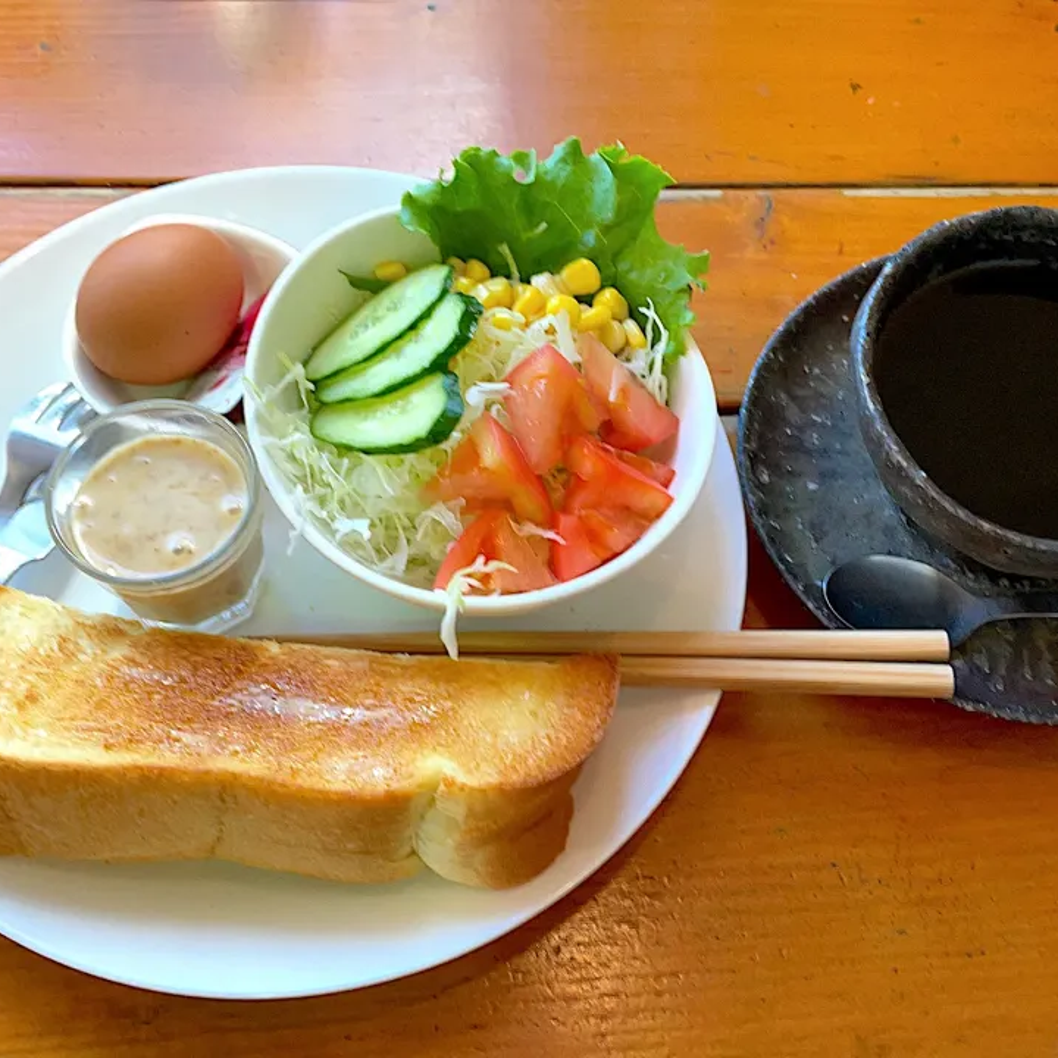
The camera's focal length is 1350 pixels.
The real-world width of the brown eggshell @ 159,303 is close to four centimetres.
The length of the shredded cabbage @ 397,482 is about nine centimetres.
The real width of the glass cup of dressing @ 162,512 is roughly four centimetres.
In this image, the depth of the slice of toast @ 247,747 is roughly twenty-six centimetres.
